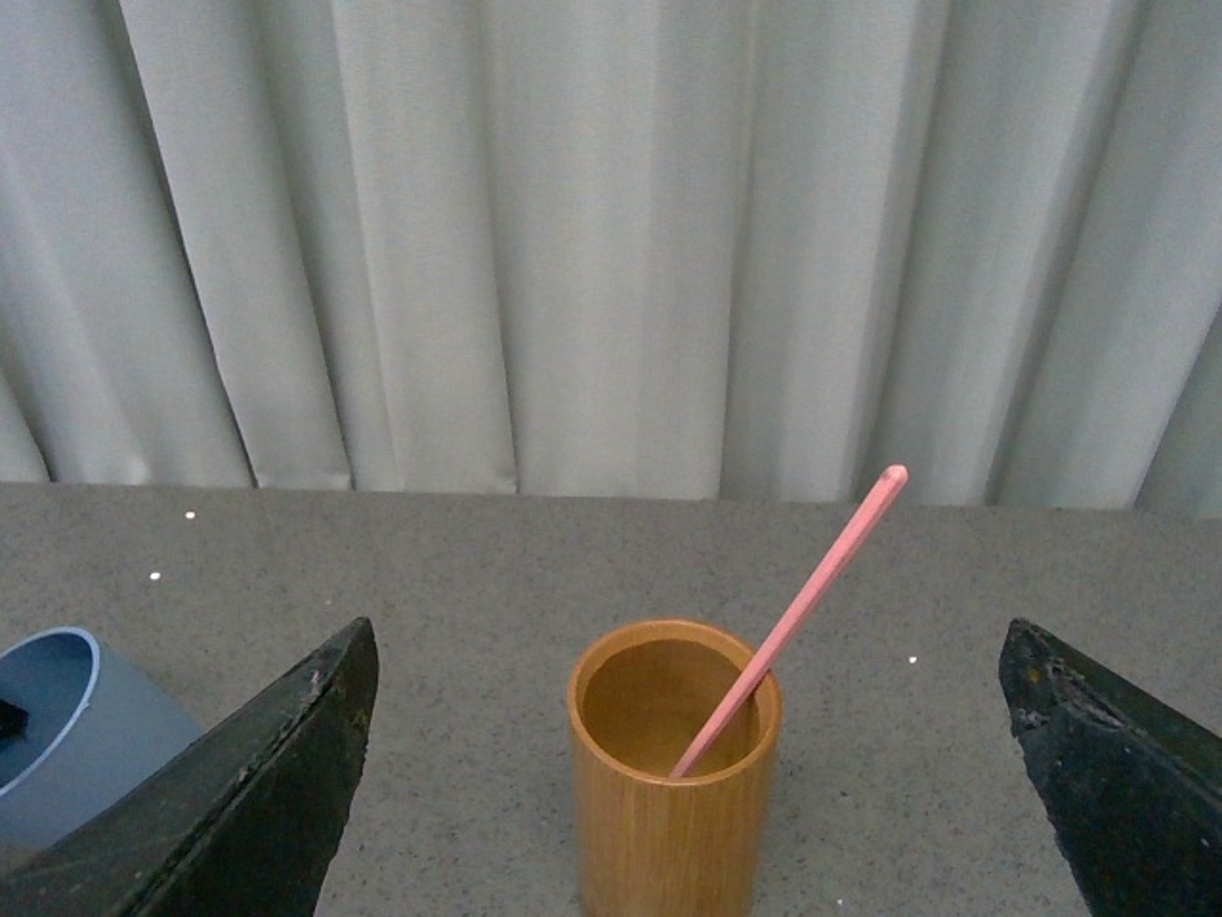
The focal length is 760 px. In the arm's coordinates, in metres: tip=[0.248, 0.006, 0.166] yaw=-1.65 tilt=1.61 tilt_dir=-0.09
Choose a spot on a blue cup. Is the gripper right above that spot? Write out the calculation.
Blue cup: at (77, 736)
Going straight down, the gripper lands: below the image
Error right in the image ~ -0.236 m
Error up in the image ~ 0.148 m
Image right, in the arm's axes = (cos(yaw), sin(yaw)) = (cos(-1.65), sin(-1.65)) = (-0.079, -0.997)
Image up, in the arm's axes = (-sin(yaw), cos(yaw)) = (0.997, -0.079)
Move = error right * image right + error up * image up = -0.236 * (-0.079, -0.997) + 0.148 * (0.997, -0.079) = (0.166, 0.224) m
Target = tip + move = (0.248, 0.006) + (0.166, 0.224) = (0.414, 0.230) m
Distance to move = sqrt(0.166**2 + 0.224**2) = 0.279 m
Lined up (within 0.02 m)? 0.279 >= 0.02, so no
